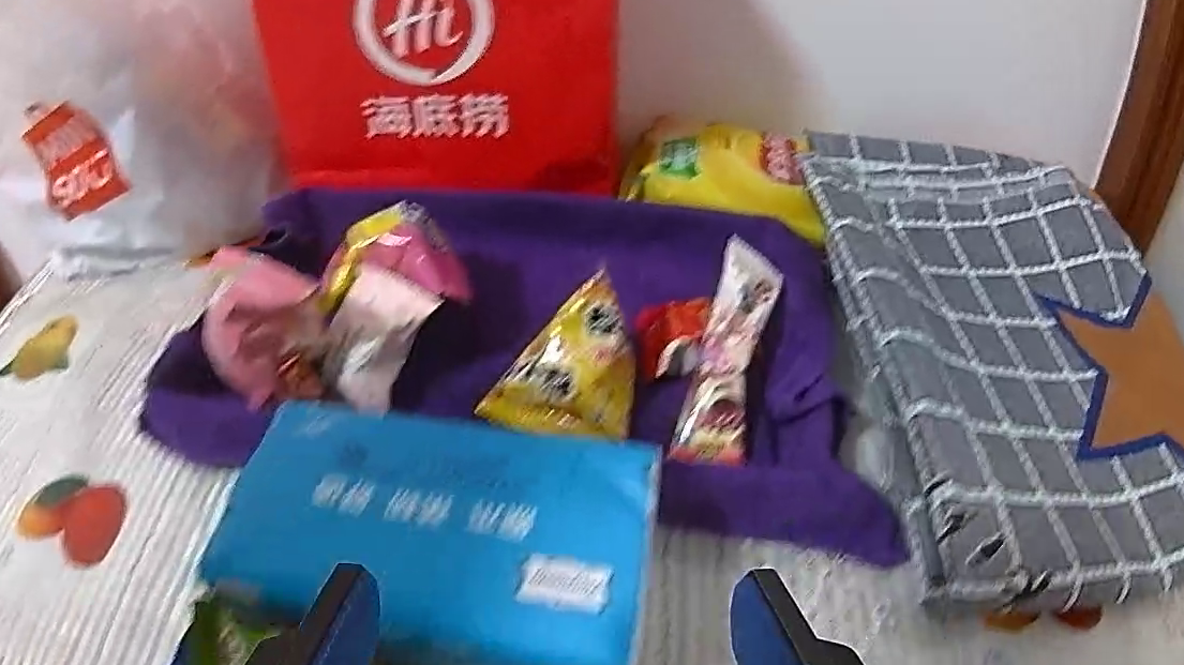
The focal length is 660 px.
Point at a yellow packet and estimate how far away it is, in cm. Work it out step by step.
Pixel: (572, 378)
Endpoints: (535, 338), (629, 417)
Apparent span = √((629 - 535)² + (417 - 338)²) = 123 px
Real span ≈ 5.7 cm
Depth = focal length · real span / apparent span = 660 · 5.7 / 123 = 30.6 cm
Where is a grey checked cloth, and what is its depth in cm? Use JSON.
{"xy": [954, 252], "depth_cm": 36.4}
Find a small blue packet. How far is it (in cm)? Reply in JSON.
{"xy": [500, 547], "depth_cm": 20.6}
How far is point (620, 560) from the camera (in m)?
0.20
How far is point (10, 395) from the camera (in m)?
0.35
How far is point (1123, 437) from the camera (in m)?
0.27
